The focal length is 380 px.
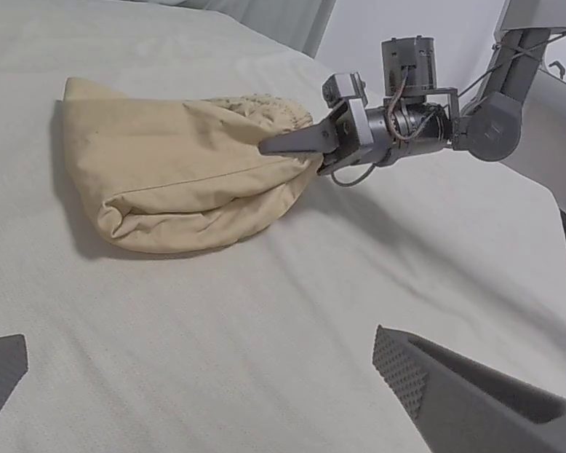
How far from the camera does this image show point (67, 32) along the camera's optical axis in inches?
24.17

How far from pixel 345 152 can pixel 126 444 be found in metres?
0.304

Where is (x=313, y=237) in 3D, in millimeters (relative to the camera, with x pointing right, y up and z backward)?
(31, -11, -400)

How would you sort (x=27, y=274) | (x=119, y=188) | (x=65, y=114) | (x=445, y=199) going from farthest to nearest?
(x=445, y=199), (x=65, y=114), (x=119, y=188), (x=27, y=274)

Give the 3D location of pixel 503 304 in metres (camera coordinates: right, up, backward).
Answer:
(0.270, -0.101, -0.450)

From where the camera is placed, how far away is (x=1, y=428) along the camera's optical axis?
15.1cm

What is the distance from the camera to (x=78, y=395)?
18.6 cm

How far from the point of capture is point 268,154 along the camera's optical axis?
356 millimetres

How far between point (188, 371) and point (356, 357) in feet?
0.443

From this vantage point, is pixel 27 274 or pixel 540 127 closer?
pixel 27 274

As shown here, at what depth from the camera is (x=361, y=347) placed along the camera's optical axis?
0.311 meters

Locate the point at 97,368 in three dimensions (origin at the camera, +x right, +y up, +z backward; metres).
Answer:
(-0.104, -0.088, -0.204)

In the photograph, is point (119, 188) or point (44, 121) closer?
point (119, 188)

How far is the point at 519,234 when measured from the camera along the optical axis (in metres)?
0.652

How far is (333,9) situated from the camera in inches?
78.43

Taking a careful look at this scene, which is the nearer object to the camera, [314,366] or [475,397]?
[475,397]

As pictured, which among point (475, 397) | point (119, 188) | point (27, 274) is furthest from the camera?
point (119, 188)

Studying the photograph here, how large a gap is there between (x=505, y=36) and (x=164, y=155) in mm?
371

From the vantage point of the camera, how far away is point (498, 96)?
0.353 metres

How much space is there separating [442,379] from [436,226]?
1.591 feet

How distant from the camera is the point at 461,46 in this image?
6.376 feet

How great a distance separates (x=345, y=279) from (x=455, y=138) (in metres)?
0.185

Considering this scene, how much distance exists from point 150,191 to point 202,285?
8.3cm
